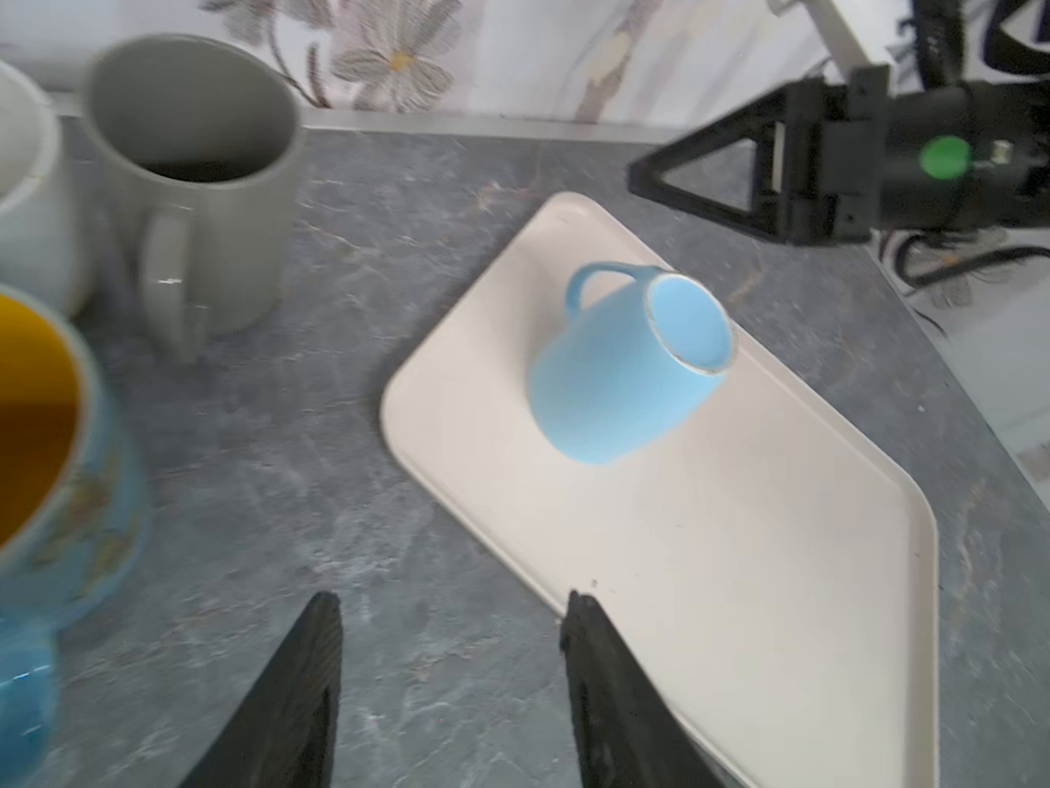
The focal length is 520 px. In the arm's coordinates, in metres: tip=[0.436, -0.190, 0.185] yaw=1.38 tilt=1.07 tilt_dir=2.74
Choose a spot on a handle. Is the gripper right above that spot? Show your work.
Handle: pixel (178, 316)
Spot straight below the gripper: (315, 646)
Gap right in the picture ≈ -0.077 m
Gap up in the picture ≈ 0.099 m
Picture right, in the arm's axes = (cos(yaw), sin(yaw)) = (cos(1.38), sin(1.38)) = (0.190, 0.982)
Picture up, in the arm's axes = (-sin(yaw), cos(yaw)) = (-0.982, 0.190)
Move = gap right × picture right + gap up × picture up = -0.077 × (0.190, 0.982) + 0.099 × (-0.982, 0.190) = (-0.112, -0.057) m
New position = tip + move = (0.436, -0.190) + (-0.112, -0.057) = (0.324, -0.247) m
Length of the move = √((-0.112)² + (-0.057)²) = 0.126 m
Lined up (within 0.02 m)? 0.126 ≥ 0.02, so no
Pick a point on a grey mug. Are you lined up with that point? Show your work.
Grey mug: pixel (189, 114)
Spot straight below the gripper: (315, 646)
Gap right in the picture ≈ -0.096 m
Gap up in the picture ≈ 0.192 m
Picture right, in the arm's axes = (cos(yaw), sin(yaw)) = (cos(1.38), sin(1.38)) = (0.190, 0.982)
Picture up, in the arm's axes = (-sin(yaw), cos(yaw)) = (-0.982, 0.190)
Move = gap right × picture right + gap up × picture up = -0.096 × (0.190, 0.982) + 0.192 × (-0.982, 0.190) = (-0.207, -0.058) m
New position = tip + move = (0.436, -0.190) + (-0.207, -0.058) = (0.229, -0.248) m
Length of the move = √((-0.207)² + (-0.058)²) = 0.215 m
Lined up (within 0.02 m)? 0.215 ≥ 0.02, so no
